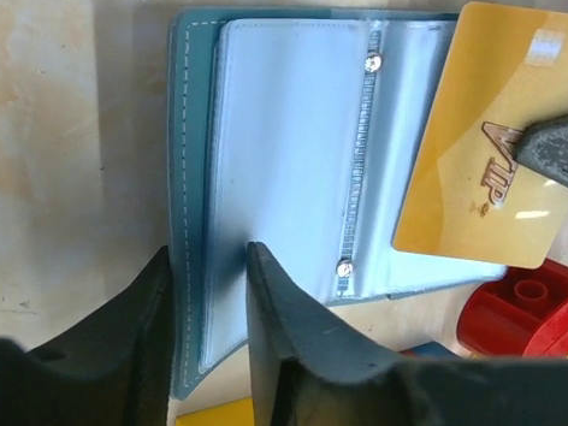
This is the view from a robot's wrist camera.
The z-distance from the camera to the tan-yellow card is 6.1 in.
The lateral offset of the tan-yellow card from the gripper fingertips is 3.9 in right.
